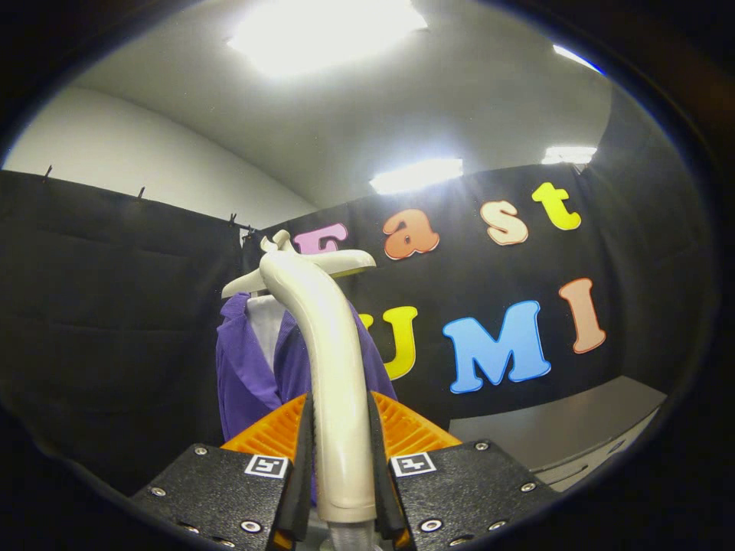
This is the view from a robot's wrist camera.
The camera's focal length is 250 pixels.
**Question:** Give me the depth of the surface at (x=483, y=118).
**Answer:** Roughly 2.026 metres.

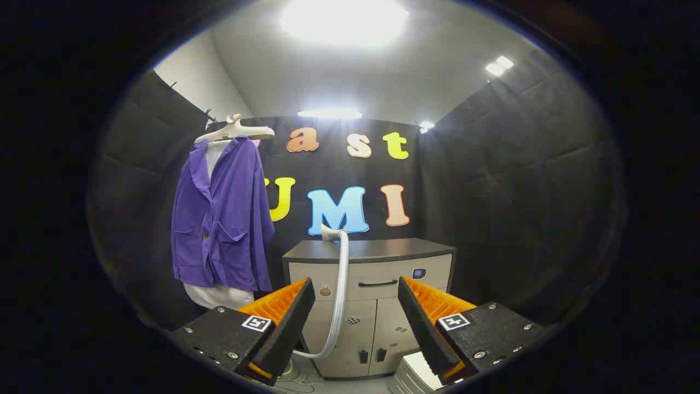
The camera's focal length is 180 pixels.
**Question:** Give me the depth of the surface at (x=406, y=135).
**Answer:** Roughly 1.247 metres.

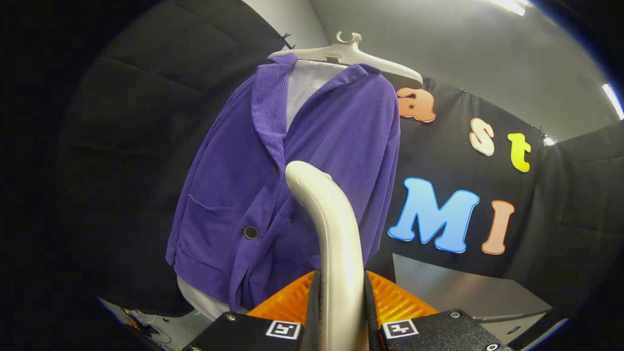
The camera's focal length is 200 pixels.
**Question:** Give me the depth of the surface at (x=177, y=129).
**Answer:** Roughly 0.696 metres.

